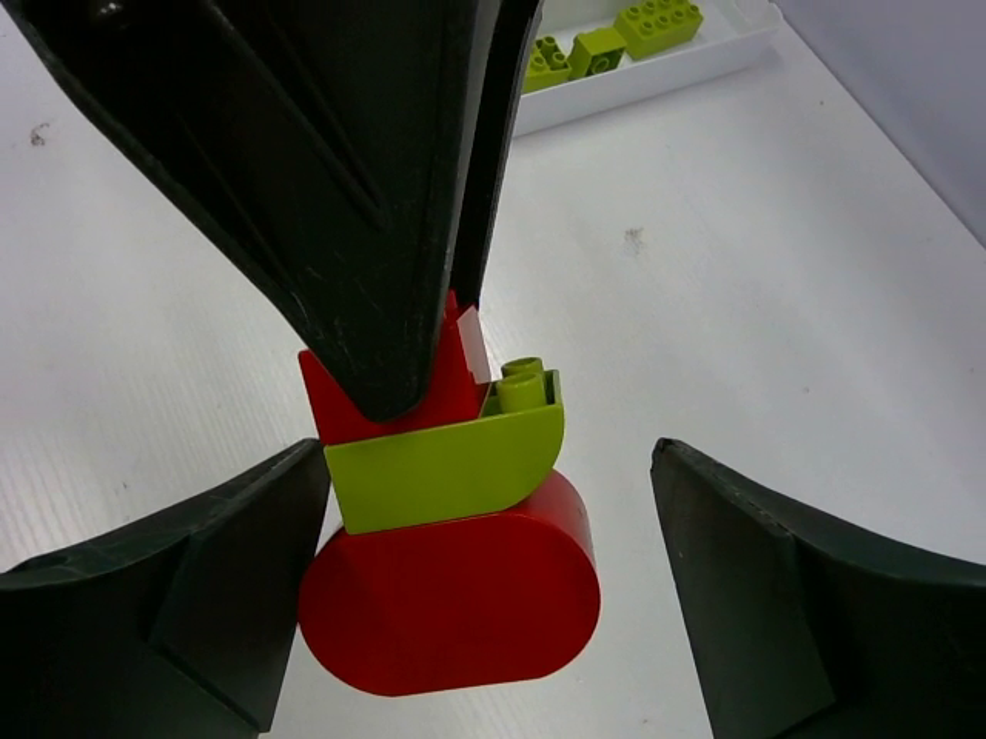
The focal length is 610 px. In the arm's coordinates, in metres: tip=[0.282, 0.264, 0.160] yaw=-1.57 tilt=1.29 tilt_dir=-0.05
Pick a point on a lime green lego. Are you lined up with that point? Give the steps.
Lime green lego: pixel (456, 470)
Spot straight below the gripper: (487, 452)
Offset right in the picture: about -0.012 m
Offset up in the picture: about -0.013 m
Picture right, in the arm's axes = (cos(yaw), sin(yaw)) = (cos(-1.57), sin(-1.57)) = (0.001, -1.000)
Picture up, in the arm's axes = (-sin(yaw), cos(yaw)) = (1.000, 0.001)
Move = offset right * picture right + offset up * picture up = -0.012 * (0.001, -1.000) + (-0.013) * (1.000, 0.001) = (-0.013, 0.012) m
New position = tip + move = (0.282, 0.264) + (-0.013, 0.012) = (0.269, 0.276) m
Distance to move = sqrt((-0.013)^2 + 0.012^2) = 0.018 m
Lined up (within 0.02 m)? 0.018 < 0.02, so yes
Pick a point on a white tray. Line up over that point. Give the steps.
White tray: pixel (717, 53)
Spot straight below the gripper: (487, 452)
Offset right in the picture: about 0.189 m
Offset up in the picture: about 0.345 m
Picture right, in the arm's axes = (cos(yaw), sin(yaw)) = (cos(-1.57), sin(-1.57)) = (0.001, -1.000)
Picture up, in the arm's axes = (-sin(yaw), cos(yaw)) = (1.000, 0.001)
Move = offset right * picture right + offset up * picture up = 0.189 * (0.001, -1.000) + 0.345 * (1.000, 0.001) = (0.345, -0.189) m
New position = tip + move = (0.282, 0.264) + (0.345, -0.189) = (0.627, 0.075) m
Distance to move = sqrt(0.345^2 + (-0.189)^2) = 0.393 m
Already lined up (within 0.02 m)? 0.393 >= 0.02, so no
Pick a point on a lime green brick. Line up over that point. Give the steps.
Lime green brick: pixel (596, 53)
Spot straight below the gripper: (487, 452)
Offset right in the picture: about 0.093 m
Offset up in the picture: about 0.313 m
Picture right, in the arm's axes = (cos(yaw), sin(yaw)) = (cos(-1.57), sin(-1.57)) = (0.001, -1.000)
Picture up, in the arm's axes = (-sin(yaw), cos(yaw)) = (1.000, 0.001)
Move = offset right * picture right + offset up * picture up = 0.093 * (0.001, -1.000) + 0.313 * (1.000, 0.001) = (0.313, -0.093) m
New position = tip + move = (0.282, 0.264) + (0.313, -0.093) = (0.595, 0.171) m
Distance to move = sqrt(0.313^2 + (-0.093)^2) = 0.327 m
Already lined up (within 0.02 m)? 0.327 >= 0.02, so no
